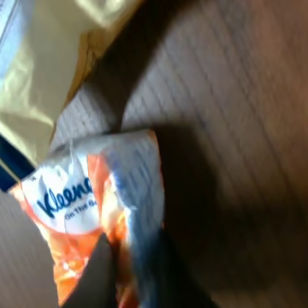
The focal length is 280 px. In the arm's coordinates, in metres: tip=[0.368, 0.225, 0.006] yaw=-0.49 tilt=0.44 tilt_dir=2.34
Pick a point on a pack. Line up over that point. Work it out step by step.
Pack: pixel (79, 210)
Spot straight below the gripper: (143, 229)
Offset right in the image ~ -0.015 m
Offset up in the image ~ 0.017 m
Image right, in the arm's axes = (cos(yaw), sin(yaw)) = (cos(-0.49), sin(-0.49)) = (0.882, -0.471)
Image up, in the arm's axes = (-sin(yaw), cos(yaw)) = (0.471, 0.882)
Move = offset right * image right + offset up * image up = -0.015 * (0.882, -0.471) + 0.017 * (0.471, 0.882) = (-0.005, 0.022) m
New position = tip + move = (0.368, 0.225) + (-0.005, 0.022) = (0.363, 0.247) m
Distance to move = sqrt((-0.005)**2 + 0.022**2) = 0.023 m
Lined up already (within 0.02 m)? 0.023 >= 0.02, so no
